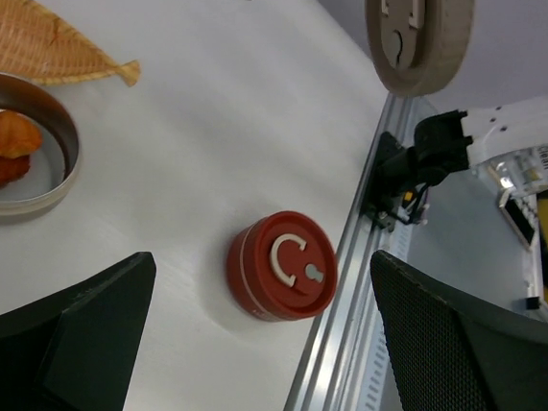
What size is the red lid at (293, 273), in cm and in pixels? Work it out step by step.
Physical size ≈ 11.0 cm
Opposite edges: (282, 213), (302, 317)
Apparent size = sqrt((302 - 282)^2 + (317 - 213)^2) = 106 px
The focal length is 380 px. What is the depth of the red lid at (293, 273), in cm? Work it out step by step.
Depth = focal length * physical size / apparent size = 380 * 11.0 / 106 = 39.4 cm
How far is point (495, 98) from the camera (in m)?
0.768
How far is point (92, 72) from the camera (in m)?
0.348
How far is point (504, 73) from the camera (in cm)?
72.8
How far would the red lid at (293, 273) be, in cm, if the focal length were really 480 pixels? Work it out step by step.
Depth = focal length * physical size / apparent size = 480 * 11.0 / 106 = 49.8 cm
